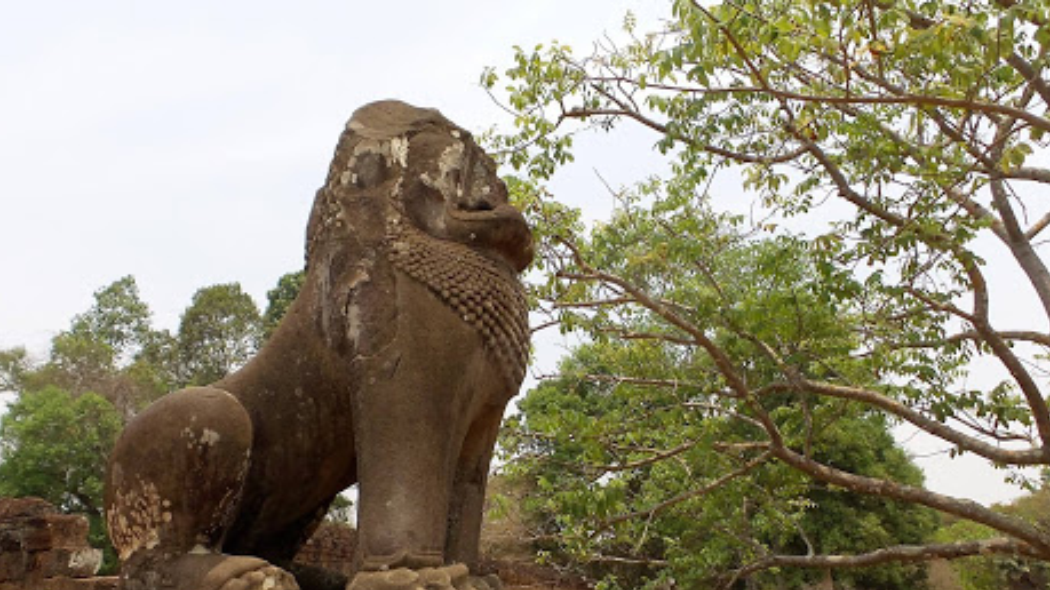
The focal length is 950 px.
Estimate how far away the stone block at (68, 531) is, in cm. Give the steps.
Opposite edges: (47, 528), (89, 528)
Actual size ≈ 35.0 cm
Size in pixels = 89 - 47 = 42 px
Distance = focal length · actual size / size in pixels = 950 · 35.0 / 42 = 791.7 cm
